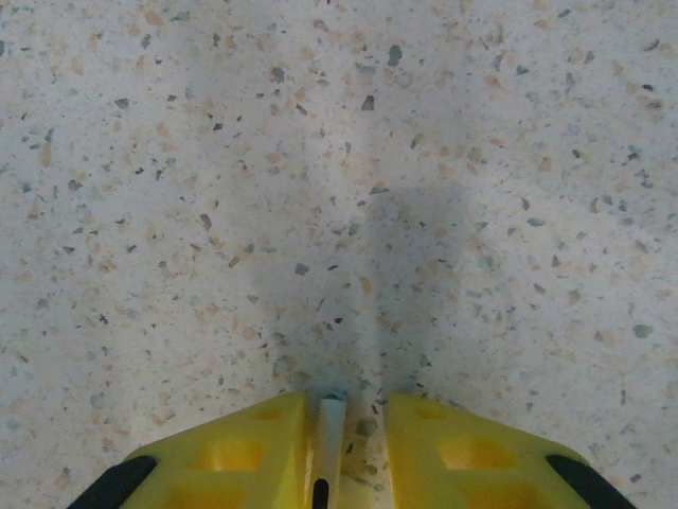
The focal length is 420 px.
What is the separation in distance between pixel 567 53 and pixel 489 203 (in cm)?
3.5

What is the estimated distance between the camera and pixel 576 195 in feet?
0.288

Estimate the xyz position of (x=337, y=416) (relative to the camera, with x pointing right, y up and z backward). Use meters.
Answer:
(-0.001, -0.035, -0.092)

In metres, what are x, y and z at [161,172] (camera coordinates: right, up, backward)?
(-0.043, 0.021, -0.099)

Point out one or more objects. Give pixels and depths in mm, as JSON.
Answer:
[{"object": "whitish earbud", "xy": [329, 435], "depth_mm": 92}]

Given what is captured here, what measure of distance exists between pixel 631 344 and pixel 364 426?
0.060 metres

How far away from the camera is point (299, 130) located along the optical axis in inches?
3.74

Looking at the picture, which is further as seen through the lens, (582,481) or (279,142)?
(279,142)

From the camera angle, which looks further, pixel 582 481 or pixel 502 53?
pixel 502 53

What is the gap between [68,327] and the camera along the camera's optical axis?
103 millimetres

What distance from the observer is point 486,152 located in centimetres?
9.0

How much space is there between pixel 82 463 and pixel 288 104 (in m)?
0.103

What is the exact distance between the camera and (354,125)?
0.093 meters

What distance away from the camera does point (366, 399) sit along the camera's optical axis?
0.094 meters

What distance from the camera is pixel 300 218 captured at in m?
0.095

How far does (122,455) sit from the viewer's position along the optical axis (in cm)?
10.2

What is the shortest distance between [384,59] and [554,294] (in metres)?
0.064
